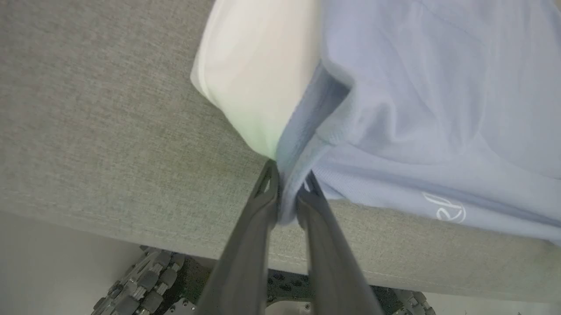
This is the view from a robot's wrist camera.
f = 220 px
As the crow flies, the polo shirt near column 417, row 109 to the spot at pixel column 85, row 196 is 21 centimetres.
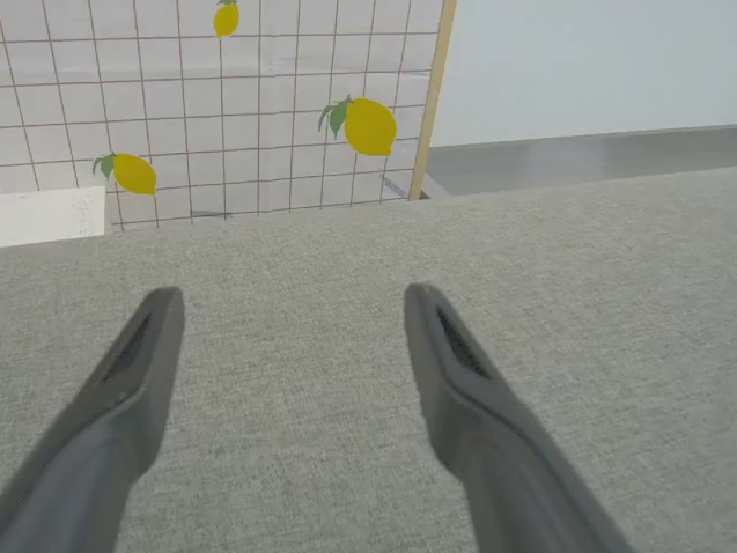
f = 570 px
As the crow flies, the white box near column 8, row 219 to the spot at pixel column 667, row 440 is 70 centimetres.
